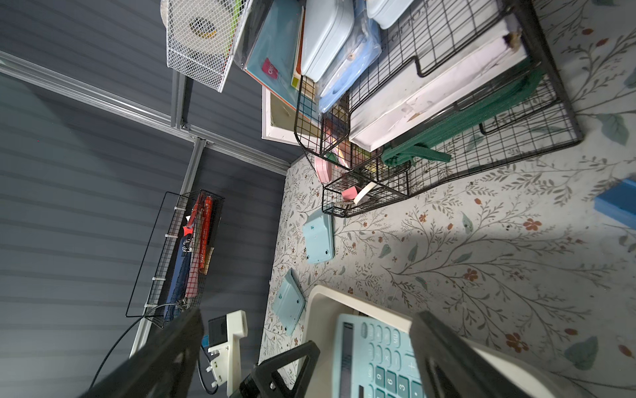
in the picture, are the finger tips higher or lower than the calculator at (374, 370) higher
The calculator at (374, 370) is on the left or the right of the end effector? right
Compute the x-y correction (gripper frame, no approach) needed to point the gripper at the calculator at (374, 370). 3.3 in right; 8.8 in down
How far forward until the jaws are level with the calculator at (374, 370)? 3.8 in
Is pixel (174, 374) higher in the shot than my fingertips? no
